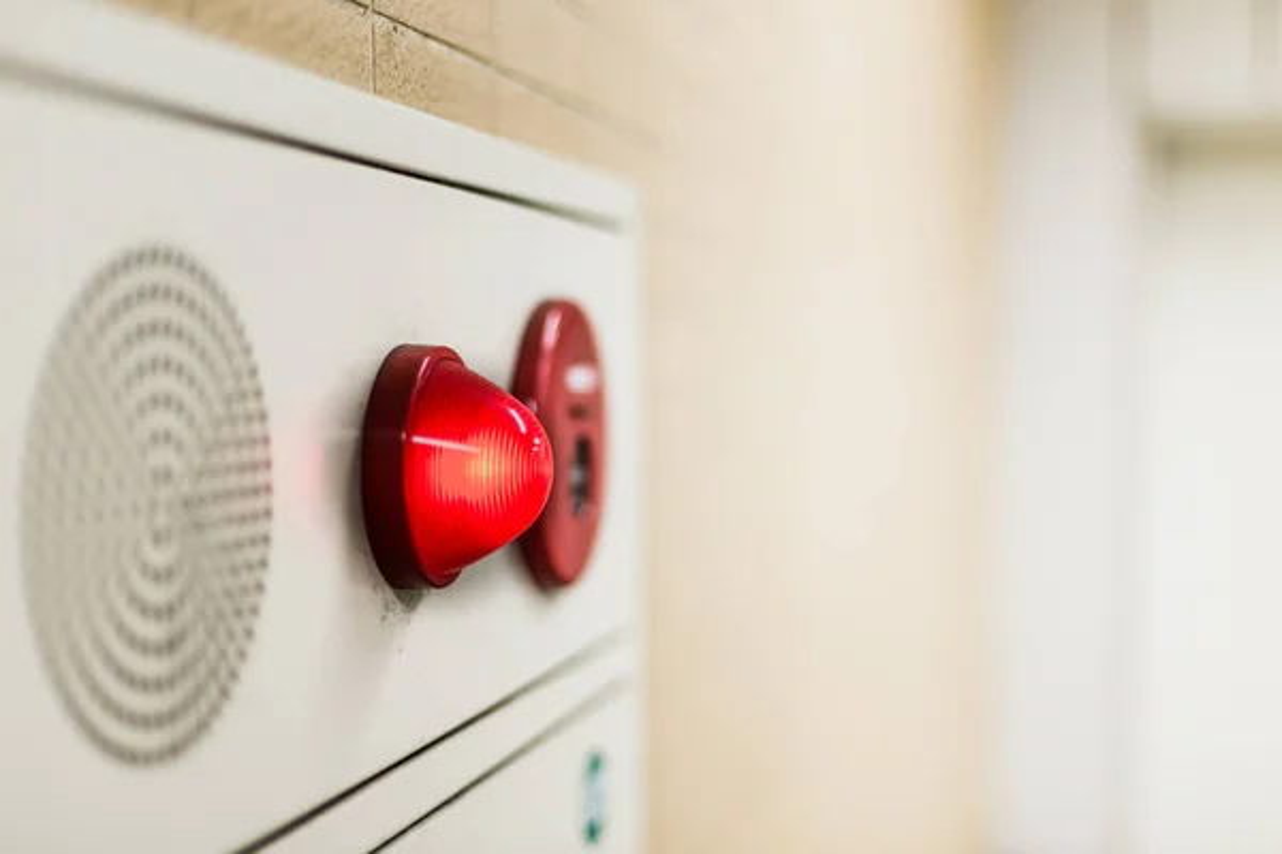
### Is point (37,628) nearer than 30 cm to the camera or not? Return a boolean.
False

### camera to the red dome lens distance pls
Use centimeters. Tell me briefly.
I'd say 84.4 cm.

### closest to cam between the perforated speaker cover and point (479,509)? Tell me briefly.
The perforated speaker cover, it seems.

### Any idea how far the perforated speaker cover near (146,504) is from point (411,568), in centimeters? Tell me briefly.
Around 14.9 cm.

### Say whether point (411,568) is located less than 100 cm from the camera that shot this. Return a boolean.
True

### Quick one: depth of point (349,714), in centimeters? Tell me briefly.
Its depth is about 83.2 cm.

